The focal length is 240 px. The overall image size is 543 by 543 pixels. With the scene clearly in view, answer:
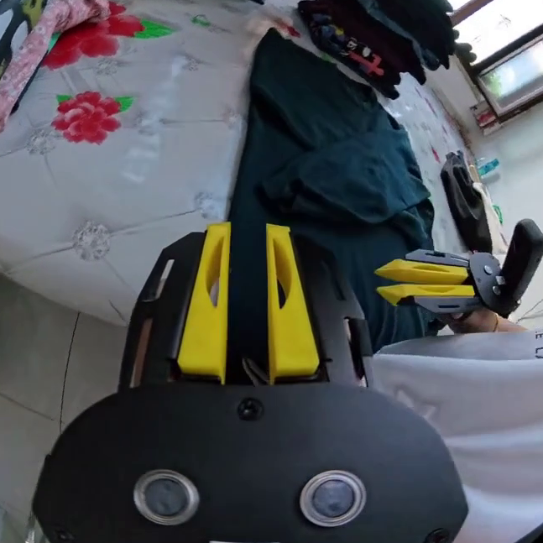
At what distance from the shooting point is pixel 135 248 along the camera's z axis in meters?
0.205

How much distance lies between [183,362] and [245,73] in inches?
17.47

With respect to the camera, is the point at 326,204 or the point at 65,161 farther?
the point at 326,204

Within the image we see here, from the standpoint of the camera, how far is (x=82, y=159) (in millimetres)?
178

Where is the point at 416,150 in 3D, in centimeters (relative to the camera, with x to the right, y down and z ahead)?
(52.5, -39.8, 67.2)

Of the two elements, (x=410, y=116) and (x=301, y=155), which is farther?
(x=410, y=116)

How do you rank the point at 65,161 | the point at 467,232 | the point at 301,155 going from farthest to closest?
the point at 467,232
the point at 301,155
the point at 65,161

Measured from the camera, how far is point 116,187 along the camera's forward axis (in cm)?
19.8

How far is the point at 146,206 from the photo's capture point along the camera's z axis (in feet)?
0.705

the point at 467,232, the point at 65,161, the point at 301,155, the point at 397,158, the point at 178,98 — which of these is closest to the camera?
the point at 65,161

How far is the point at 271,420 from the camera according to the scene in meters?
0.051

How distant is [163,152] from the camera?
231 mm

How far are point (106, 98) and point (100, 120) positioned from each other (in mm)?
39

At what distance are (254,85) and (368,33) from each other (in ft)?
1.610

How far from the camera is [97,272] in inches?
7.32

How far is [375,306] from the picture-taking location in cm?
37.9

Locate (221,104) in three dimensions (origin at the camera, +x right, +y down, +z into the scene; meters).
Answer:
(-0.072, -0.240, 0.280)

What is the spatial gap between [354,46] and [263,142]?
1.805ft

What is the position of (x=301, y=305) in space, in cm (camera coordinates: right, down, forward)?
(1.1, 1.2, 8.4)

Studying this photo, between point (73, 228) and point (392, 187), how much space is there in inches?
21.51

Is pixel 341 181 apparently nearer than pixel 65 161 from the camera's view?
No

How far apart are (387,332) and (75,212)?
486mm

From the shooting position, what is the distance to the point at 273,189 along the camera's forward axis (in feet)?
0.959
